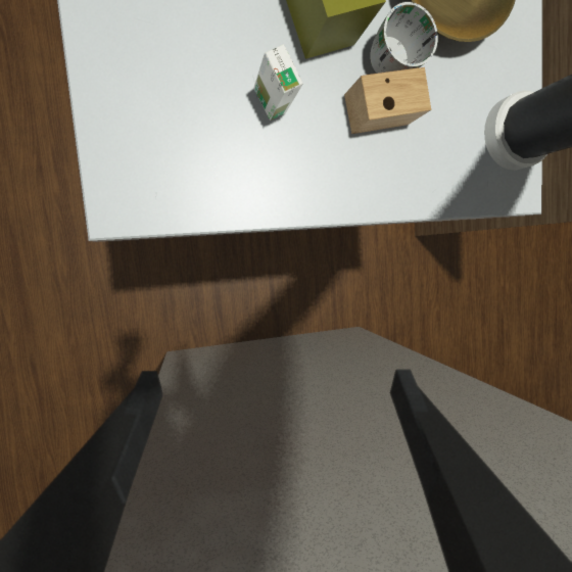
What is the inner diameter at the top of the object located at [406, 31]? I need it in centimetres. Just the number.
5.6

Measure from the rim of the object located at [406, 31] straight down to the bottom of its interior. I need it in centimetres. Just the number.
4.2

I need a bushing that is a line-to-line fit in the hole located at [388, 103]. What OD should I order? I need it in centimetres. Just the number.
1.4

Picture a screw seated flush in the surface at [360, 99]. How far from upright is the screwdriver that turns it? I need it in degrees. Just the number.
89

